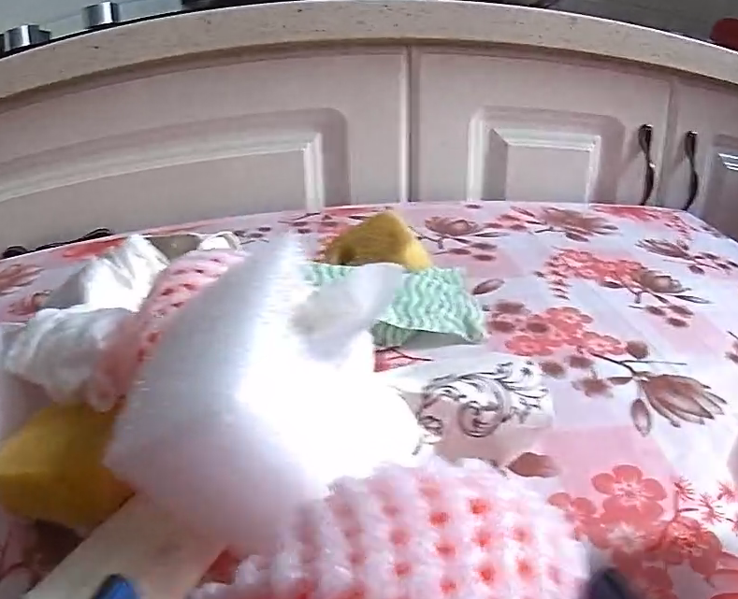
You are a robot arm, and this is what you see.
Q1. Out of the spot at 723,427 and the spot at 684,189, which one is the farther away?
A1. the spot at 684,189

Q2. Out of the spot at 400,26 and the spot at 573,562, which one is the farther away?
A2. the spot at 400,26

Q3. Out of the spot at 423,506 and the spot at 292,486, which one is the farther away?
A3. the spot at 292,486

